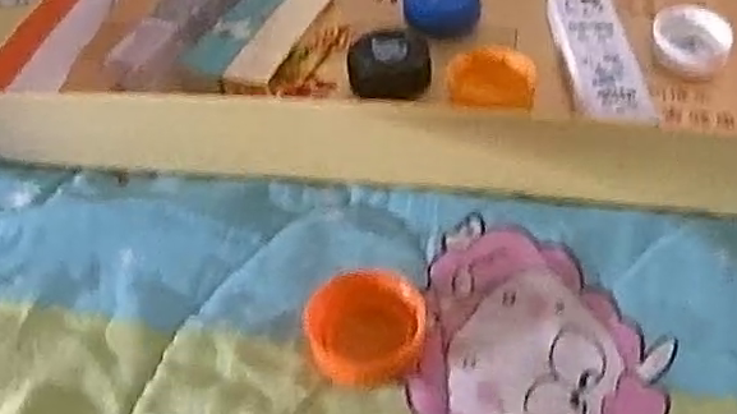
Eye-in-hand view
If a cover slid in from the right edge of the image, would the white cap at (x=689, y=40) be hidden before or after the orange cap at (x=363, y=327)?
=> Before
If the robot grabbed the black cap at (x=391, y=63) when it meant to grab the white cap at (x=689, y=40), did it err to the right or left?
=> Left
On a centred gripper, which side is a bumper pad against the white remote-like box at (x=595, y=51) least needed, left or right?
=> Left
Trimming the picture strip by strip from its bottom, does the orange cap at (x=363, y=327) survive longer than the black cap at (x=391, y=63)?
=> No
